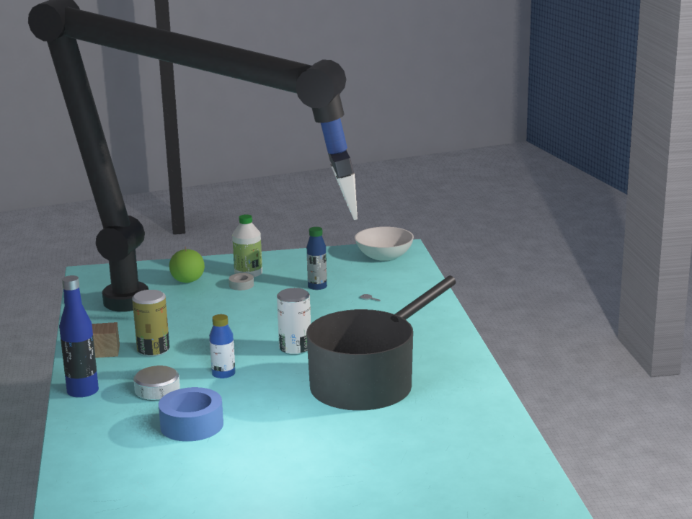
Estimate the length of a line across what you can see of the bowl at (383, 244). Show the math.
Real size ≈ 12.7 cm
Edges: (357, 244), (411, 244)
Apparent size = 411 - 357 = 54 px
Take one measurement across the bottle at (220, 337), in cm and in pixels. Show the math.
Real size ≈ 12.7 cm
Edges: (219, 314), (223, 377)
Apparent size = √((223 - 219)² + (377 - 314)²) = 63 px
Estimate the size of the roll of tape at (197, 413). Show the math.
Real size ≈ 11.1 cm
Edges: (159, 417), (222, 411)
Apparent size = √((222 - 159)² + (417 - 411)²) = 63 px
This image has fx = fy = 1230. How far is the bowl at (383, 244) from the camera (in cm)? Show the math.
Distance from the camera = focal length · real size / apparent size = 1230 · 12.7 / 54 = 289.3 cm
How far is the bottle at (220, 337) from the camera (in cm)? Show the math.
Distance from the camera = focal length · real size / apparent size = 1230 · 12.7 / 63 = 248.0 cm
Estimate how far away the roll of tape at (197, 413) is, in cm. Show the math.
Distance from the camera = focal length · real size / apparent size = 1230 · 11.1 / 63 = 216.7 cm
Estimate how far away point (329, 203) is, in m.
5.409
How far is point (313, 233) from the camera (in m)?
2.736
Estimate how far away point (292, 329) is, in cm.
244.9
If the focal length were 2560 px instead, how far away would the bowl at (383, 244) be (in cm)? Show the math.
Distance from the camera = focal length · real size / apparent size = 2560 · 12.7 / 54 = 602.1 cm
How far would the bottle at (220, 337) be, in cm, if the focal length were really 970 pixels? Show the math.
Distance from the camera = focal length · real size / apparent size = 970 · 12.7 / 63 = 195.5 cm
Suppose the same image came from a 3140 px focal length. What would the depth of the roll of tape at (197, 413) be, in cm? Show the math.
Distance from the camera = focal length · real size / apparent size = 3140 · 11.1 / 63 = 553.2 cm
